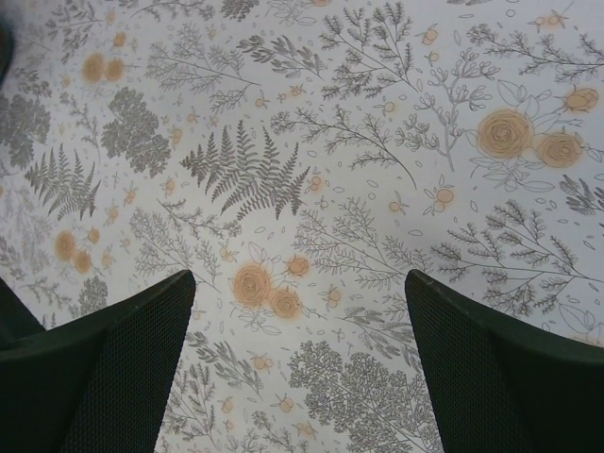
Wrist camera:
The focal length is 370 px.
Prompt: Give me the range from the camera to the surface at column 486, row 295. Give it in meters.
Response: 0.295

Prompt: What's the depth of the surface at column 339, row 222 in this frame? Give it in meters.
Response: 0.345

Prompt: Estimate the distance that separates the surface at column 484, row 382 and the surface at column 358, row 129. Give it in meters.
Response: 0.287

Prompt: does the surface at column 501, row 389 sit closer to the lens than the surface at column 358, row 129 does
Reply YES or NO.
Response: YES

